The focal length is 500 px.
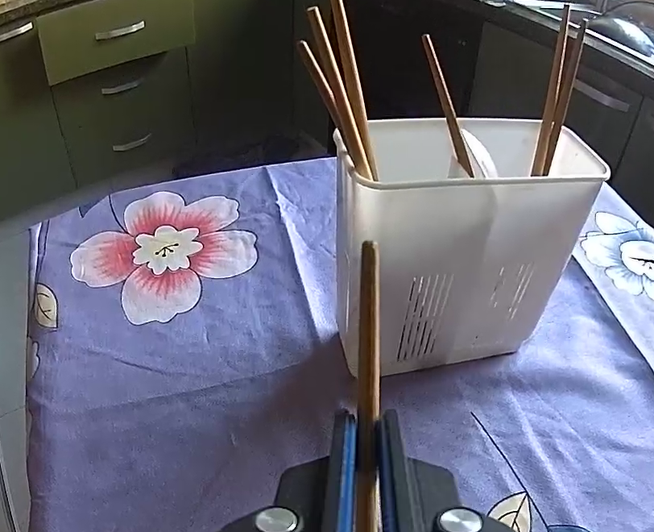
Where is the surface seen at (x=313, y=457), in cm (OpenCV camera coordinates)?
(-0.9, 11.4, 28.1)

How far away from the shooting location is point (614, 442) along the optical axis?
0.919ft

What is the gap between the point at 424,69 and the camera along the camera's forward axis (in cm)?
116.3

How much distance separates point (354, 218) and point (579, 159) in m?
0.140

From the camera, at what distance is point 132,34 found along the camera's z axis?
1284 mm

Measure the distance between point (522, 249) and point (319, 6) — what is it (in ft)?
4.785

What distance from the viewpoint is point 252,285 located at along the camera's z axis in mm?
387

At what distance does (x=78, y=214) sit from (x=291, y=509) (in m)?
0.459

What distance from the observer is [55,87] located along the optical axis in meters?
1.326

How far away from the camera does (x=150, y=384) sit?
1.040ft

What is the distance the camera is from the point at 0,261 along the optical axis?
1469 mm

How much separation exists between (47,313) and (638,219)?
589 millimetres

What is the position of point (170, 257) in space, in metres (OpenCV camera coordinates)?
(-0.134, -0.009, 0.411)

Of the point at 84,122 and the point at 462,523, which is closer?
the point at 462,523

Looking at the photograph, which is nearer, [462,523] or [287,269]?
[462,523]

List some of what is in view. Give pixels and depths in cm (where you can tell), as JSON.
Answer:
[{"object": "counter", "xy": [225, 388], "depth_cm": 31.6}, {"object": "light wooden chopstick", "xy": [366, 340]}, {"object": "white utensil caddy", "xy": [469, 242], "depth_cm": 24.6}]

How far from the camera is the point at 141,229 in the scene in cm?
43.9

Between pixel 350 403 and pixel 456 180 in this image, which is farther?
pixel 350 403
